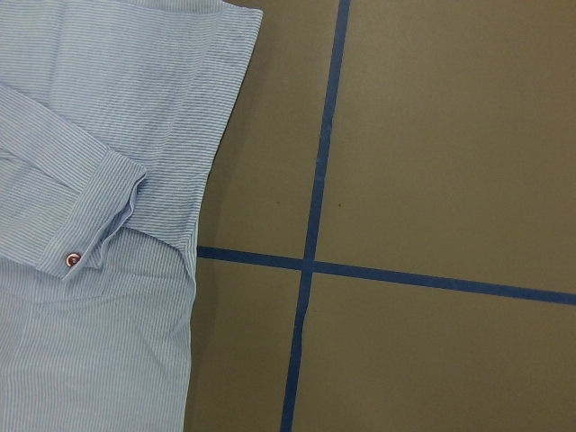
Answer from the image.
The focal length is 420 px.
(1) Tell me the distance from the viewpoint to the surface at (233, 235).
Solution: The distance between the lens and the surface at (233, 235) is 37 centimetres.
(2) How far is the surface at (302, 160) from me, looking through this camera?
Solution: Relative to the camera, the surface at (302, 160) sits at a depth of 37 centimetres.
(3) What is the distance between the camera and the surface at (272, 72)?
Solution: The distance from the camera to the surface at (272, 72) comes out to 38 centimetres.
